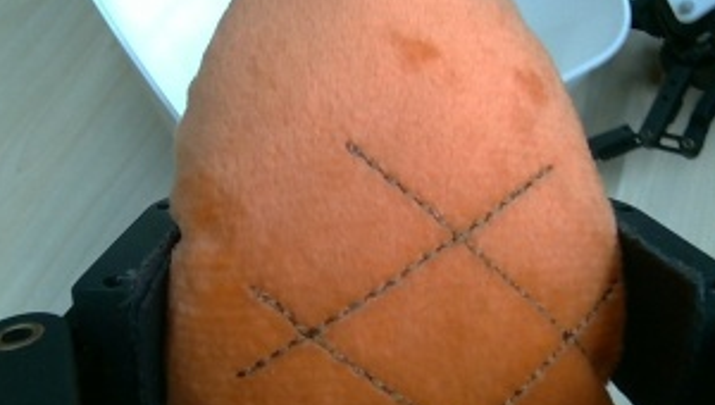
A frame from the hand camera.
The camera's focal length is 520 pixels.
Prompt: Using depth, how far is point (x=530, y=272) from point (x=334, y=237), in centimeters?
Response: approximately 2.6 centimeters

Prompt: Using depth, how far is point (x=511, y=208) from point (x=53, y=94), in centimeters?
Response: approximately 33.2 centimeters

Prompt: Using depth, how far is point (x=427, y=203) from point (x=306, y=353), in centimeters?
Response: approximately 2.4 centimeters

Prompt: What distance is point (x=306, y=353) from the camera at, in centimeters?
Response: approximately 6.5 centimeters

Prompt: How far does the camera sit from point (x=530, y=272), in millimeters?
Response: approximately 69 millimeters

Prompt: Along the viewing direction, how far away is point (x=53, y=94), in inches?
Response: approximately 12.4 inches

